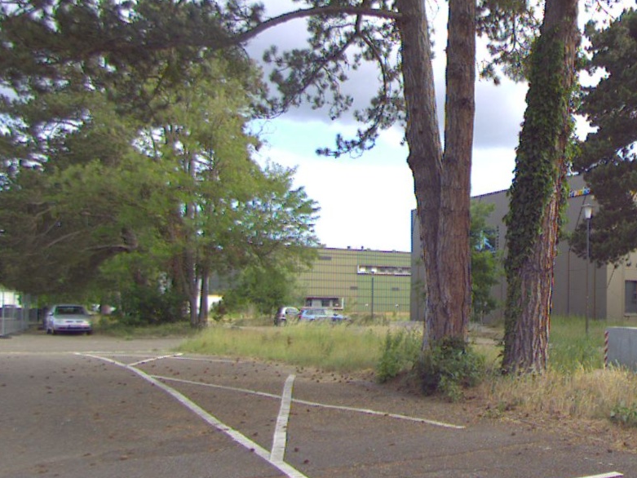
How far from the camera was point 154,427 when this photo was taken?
29.0ft

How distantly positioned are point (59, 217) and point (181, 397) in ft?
142

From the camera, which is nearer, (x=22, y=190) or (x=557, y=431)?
(x=557, y=431)

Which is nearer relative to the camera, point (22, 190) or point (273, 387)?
point (273, 387)

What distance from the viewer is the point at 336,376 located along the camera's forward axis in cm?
1308

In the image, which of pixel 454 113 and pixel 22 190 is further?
pixel 22 190

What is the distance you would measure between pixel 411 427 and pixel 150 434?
8.74 feet

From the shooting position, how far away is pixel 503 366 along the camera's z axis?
11622 millimetres

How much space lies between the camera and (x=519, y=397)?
979 cm

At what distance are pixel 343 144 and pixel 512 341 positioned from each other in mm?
7807

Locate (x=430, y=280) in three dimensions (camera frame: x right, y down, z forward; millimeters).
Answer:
(1767, 624, 12607)

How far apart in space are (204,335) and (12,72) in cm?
1636

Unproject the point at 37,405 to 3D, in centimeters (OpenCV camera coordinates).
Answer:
(-322, 190, 1011)

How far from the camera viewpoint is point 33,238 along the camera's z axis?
4629cm

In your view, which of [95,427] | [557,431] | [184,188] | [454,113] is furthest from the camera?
[184,188]

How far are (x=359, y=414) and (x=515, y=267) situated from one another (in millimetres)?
4039

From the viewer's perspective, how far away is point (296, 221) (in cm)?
4112

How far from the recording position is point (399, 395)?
10.9m

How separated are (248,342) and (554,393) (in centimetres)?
1276

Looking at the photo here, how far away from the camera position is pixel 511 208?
12.1 meters

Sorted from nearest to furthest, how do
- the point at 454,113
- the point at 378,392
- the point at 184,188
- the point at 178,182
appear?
the point at 378,392 < the point at 454,113 < the point at 184,188 < the point at 178,182

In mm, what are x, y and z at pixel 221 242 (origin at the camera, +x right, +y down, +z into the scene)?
(-5471, 275, 49132)

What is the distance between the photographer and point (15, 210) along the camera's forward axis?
42728 mm
